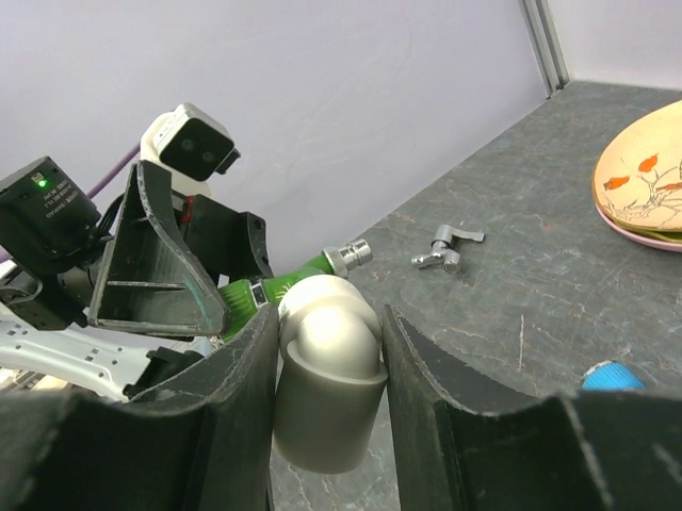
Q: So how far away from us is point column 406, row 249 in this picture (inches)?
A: That's 25.0 in.
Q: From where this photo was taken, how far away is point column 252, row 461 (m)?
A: I'd estimate 0.088 m.
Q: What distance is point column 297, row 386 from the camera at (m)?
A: It's roughly 0.125 m from the lens.
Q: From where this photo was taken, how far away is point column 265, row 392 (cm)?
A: Somewhere near 10.5 cm.
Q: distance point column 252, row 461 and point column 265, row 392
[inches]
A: Close to 0.8 in.
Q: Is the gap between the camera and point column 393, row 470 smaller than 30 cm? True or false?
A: false
